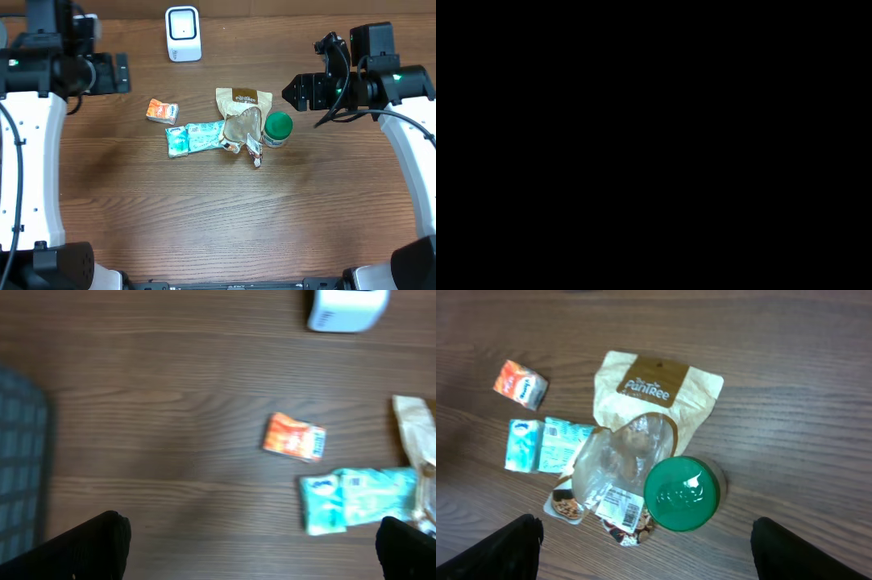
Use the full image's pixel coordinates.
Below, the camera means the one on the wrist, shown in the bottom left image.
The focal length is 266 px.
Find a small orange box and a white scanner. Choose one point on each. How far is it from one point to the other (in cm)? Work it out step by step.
Small orange box: at (293, 439), depth ≈ 34.6 cm
White scanner: at (347, 305), depth ≈ 33.7 cm
Difference in the image plane ≈ 18.5 cm
Depth difference = 34.6 - 33.7 = 0.9 cm
Distance = √(difference in the image plane² + depth difference²) = √(18.5² + 0.9²) = 18.5 cm
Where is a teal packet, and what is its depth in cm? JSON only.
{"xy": [360, 499], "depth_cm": 35.7}
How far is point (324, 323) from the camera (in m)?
0.37
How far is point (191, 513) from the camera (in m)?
0.36
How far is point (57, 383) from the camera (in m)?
0.36
